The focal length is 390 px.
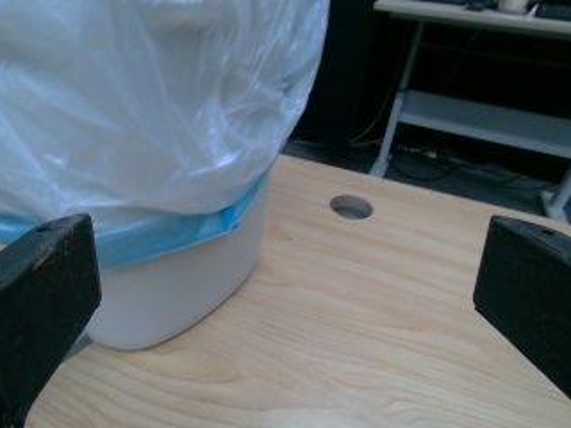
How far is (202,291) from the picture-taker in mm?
277

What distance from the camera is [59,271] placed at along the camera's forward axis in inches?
2.63

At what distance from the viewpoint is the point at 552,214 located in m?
1.68

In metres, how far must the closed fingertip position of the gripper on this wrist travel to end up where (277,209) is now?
0.32

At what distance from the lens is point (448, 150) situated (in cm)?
212.4

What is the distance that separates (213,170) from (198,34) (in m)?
0.06

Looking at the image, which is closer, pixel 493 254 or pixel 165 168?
pixel 493 254

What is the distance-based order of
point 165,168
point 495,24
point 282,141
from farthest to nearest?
point 495,24 → point 282,141 → point 165,168

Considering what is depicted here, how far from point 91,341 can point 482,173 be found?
2.09m

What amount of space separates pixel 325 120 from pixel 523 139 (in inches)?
32.04

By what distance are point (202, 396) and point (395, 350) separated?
0.15m

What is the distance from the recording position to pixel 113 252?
0.638 ft

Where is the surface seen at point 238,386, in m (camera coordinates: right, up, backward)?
(-0.032, -0.116, -0.259)

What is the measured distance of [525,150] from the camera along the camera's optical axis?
1952 mm

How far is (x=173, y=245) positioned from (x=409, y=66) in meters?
1.71

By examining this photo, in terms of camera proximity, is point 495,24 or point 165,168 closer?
point 165,168

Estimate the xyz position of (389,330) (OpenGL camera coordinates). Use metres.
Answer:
(0.082, -0.092, -0.313)

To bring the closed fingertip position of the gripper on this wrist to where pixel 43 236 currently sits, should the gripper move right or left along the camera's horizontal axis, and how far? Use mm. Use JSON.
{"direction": "left", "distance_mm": 44}

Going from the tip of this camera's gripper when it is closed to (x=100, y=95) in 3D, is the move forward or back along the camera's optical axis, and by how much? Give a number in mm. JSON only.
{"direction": "forward", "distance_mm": 37}

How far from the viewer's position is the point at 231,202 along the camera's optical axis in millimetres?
229

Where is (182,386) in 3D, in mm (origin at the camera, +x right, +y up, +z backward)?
(-69, -116, -254)

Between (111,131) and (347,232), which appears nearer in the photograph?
(111,131)

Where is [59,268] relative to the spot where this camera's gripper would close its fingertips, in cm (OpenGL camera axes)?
(-4.0, -0.1, 4.6)

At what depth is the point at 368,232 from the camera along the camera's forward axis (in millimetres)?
419

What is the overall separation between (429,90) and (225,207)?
1.84 meters

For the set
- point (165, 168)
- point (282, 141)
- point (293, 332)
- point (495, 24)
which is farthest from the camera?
point (495, 24)

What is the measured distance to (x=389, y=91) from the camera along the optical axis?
193.1cm
